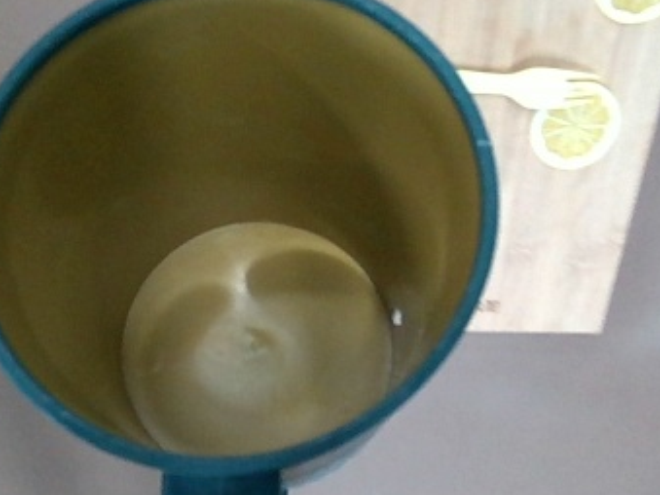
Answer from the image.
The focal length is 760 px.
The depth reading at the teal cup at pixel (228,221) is 20.3 cm.
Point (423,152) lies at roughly 13.7 cm from the camera.
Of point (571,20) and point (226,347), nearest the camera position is point (226,347).
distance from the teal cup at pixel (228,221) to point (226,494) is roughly 9.9 cm
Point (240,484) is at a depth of 11.7 cm.
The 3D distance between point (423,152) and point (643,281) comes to 50.5 cm.
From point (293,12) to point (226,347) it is 9.6 cm.
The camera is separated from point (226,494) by 11.6 cm.
